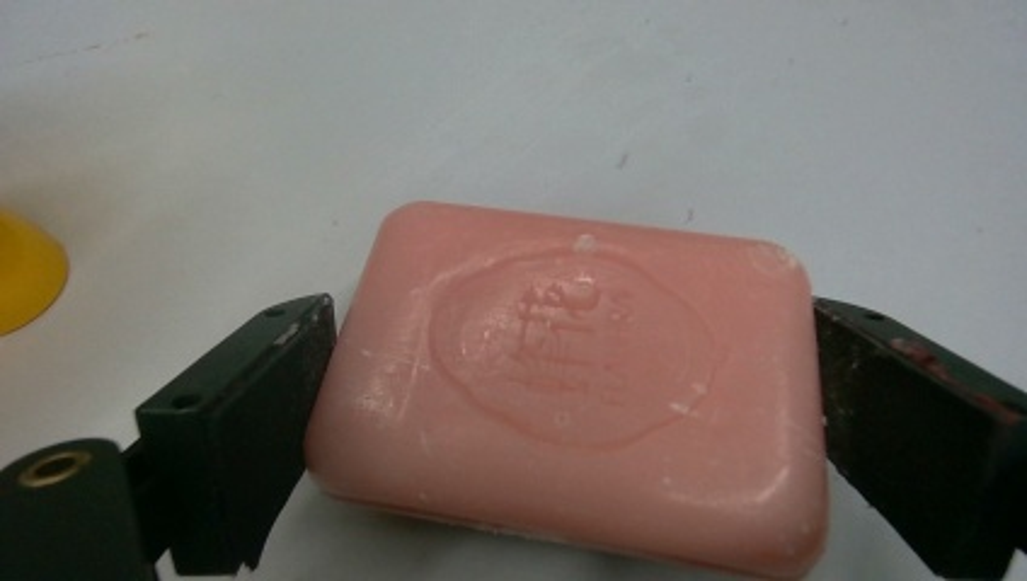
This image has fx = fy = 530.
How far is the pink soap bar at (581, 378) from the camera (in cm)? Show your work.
Actual size ≈ 7.0 cm
Edge pixels: (342, 338), (820, 418)
Size in pixels = √((820 − 342)² + (418 − 338)²) = 485 px
Distance from the camera = focal length × actual size / size in pixels = 530 × 7.0 / 485 = 7.6 cm
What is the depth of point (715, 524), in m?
0.065
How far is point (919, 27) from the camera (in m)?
0.153
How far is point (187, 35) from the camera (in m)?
0.162
